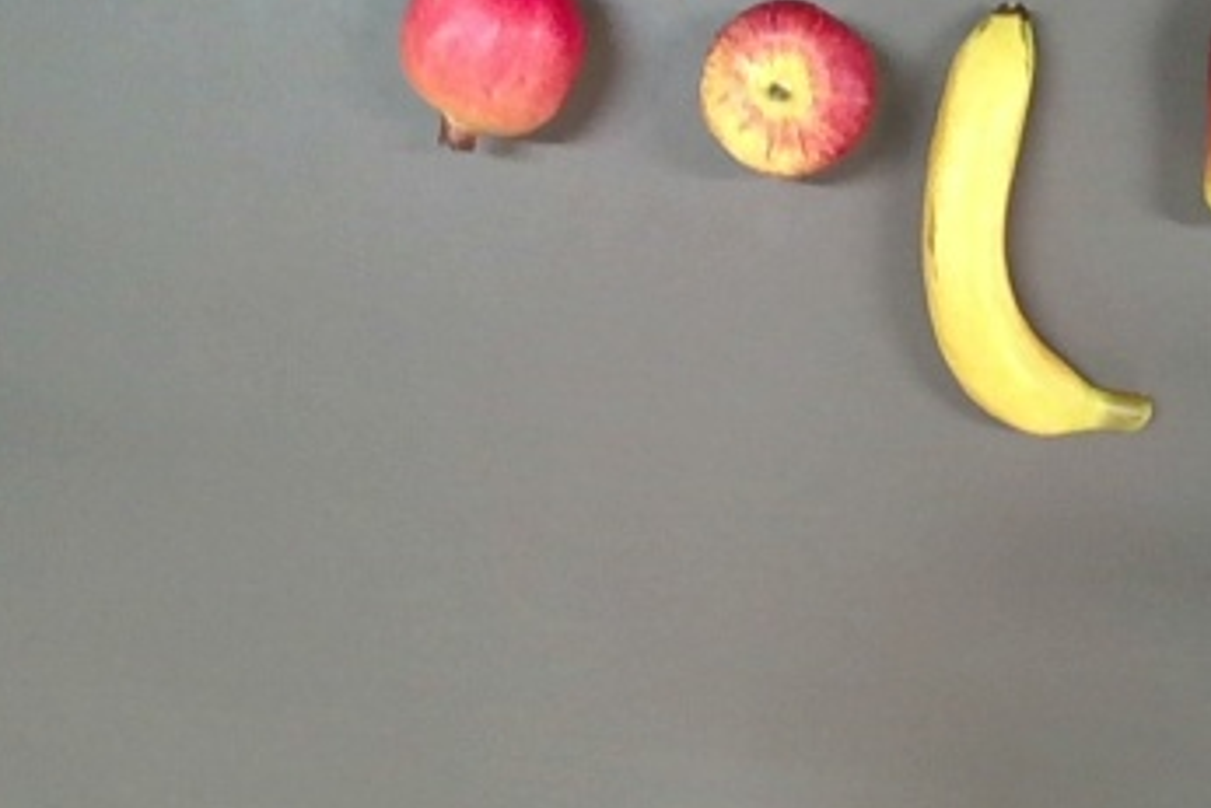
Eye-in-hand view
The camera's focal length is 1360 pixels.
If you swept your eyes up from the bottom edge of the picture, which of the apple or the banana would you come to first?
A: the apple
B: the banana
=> B
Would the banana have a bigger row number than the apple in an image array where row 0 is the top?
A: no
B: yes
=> B
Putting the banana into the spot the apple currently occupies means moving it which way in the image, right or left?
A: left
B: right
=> A
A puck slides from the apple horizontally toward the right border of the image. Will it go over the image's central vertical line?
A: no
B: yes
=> A
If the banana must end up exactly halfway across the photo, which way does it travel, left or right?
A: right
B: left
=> B
